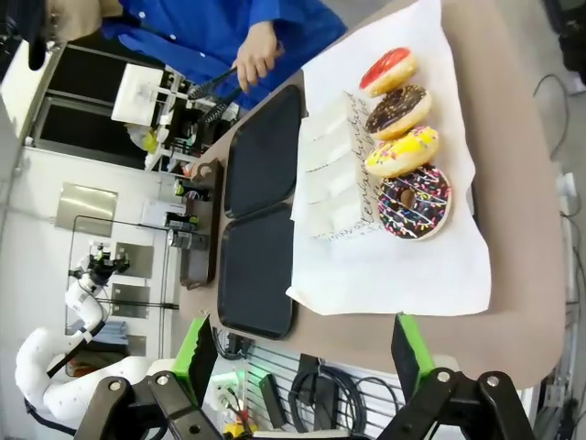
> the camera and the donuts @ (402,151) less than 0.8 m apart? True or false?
true
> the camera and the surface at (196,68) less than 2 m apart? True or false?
true
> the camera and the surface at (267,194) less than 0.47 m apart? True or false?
false
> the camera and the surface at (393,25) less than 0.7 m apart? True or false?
true
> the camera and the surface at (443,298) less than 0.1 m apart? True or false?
false
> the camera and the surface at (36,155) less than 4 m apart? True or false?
true
